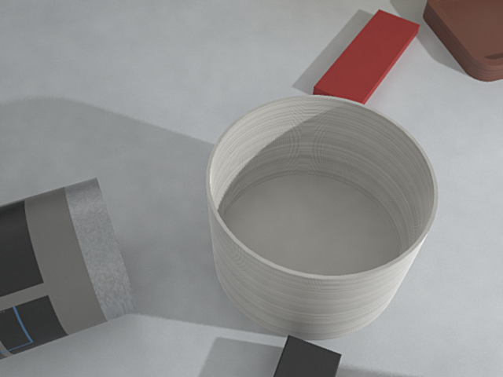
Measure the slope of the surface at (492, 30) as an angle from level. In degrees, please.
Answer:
0 degrees
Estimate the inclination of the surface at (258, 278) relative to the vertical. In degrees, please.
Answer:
1 degree
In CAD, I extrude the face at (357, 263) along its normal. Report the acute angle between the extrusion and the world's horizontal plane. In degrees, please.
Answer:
90 degrees
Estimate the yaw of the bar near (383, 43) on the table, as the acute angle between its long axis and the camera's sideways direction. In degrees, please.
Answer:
57 degrees
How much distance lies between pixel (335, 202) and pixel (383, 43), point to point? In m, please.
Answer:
0.145m
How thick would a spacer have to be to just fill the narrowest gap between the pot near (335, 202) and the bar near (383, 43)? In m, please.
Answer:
0.060m
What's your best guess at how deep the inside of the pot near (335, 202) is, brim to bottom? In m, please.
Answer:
0.062m
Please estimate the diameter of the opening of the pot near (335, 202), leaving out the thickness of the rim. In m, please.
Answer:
0.101m
